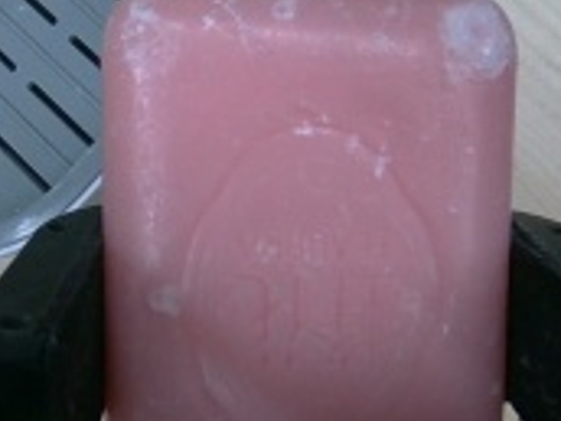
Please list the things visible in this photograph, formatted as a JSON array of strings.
["pink bar of soap", "black gripper jaws", "grey slotted object", "pale wood-look surface"]

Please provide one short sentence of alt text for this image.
A pink bar of soap with a worn embossed emblem is positioned between two black gripper jaws.

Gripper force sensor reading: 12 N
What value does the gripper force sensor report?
12 N

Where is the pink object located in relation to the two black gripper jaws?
Between the two jaws

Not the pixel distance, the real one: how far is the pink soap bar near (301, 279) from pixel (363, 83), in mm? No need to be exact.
Looks like 23 mm.

